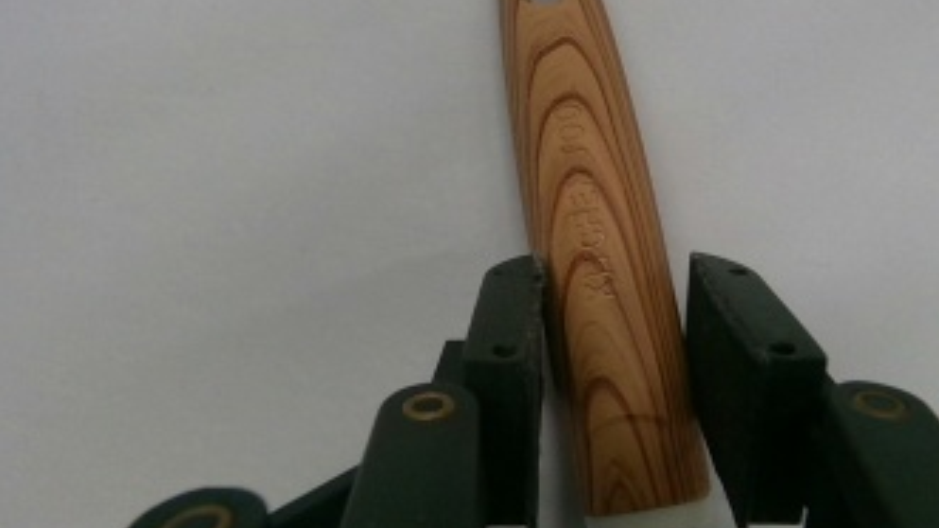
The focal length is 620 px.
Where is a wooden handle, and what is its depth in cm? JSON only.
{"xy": [594, 217], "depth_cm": 9.3}
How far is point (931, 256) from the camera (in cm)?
11.9
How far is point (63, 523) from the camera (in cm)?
10.4
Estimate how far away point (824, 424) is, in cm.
7.0
